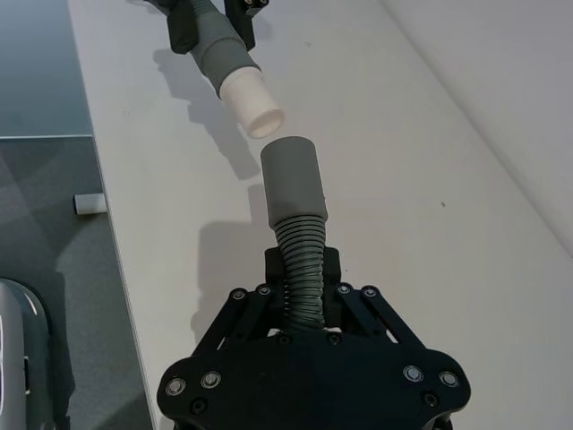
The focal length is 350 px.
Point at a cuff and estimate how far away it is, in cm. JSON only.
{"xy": [293, 175], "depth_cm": 16.4}
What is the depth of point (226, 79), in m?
0.17
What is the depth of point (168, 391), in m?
0.10
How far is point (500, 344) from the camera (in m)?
0.30
